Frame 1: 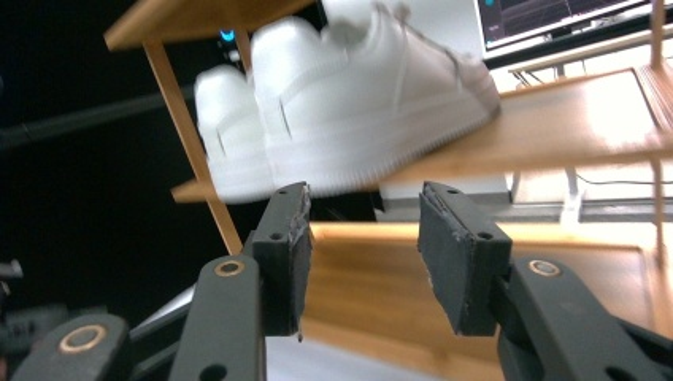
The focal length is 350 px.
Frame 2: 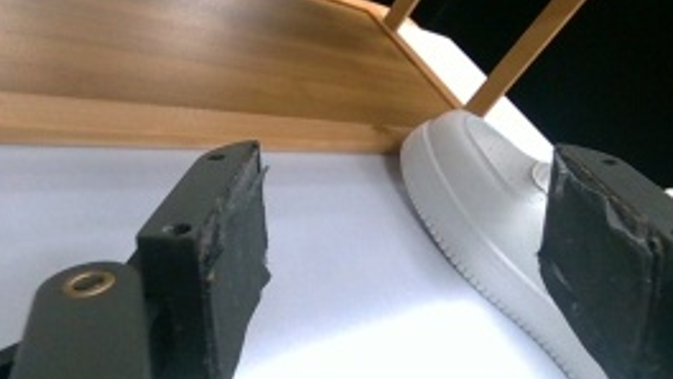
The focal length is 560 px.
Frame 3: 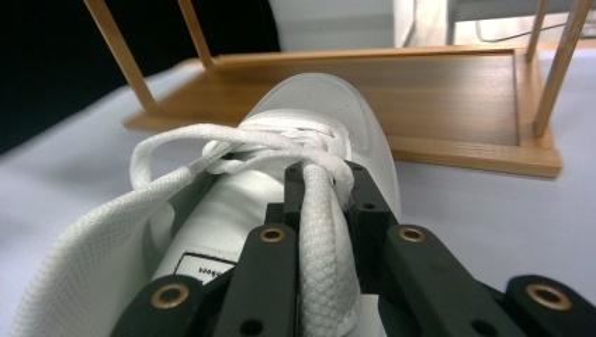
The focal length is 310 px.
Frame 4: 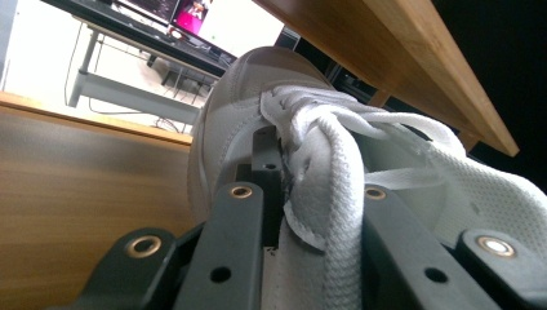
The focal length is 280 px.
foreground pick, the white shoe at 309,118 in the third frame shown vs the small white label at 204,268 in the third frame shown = small white label
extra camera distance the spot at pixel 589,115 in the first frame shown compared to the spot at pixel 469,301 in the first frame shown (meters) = 0.15
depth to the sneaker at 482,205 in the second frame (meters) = 0.31
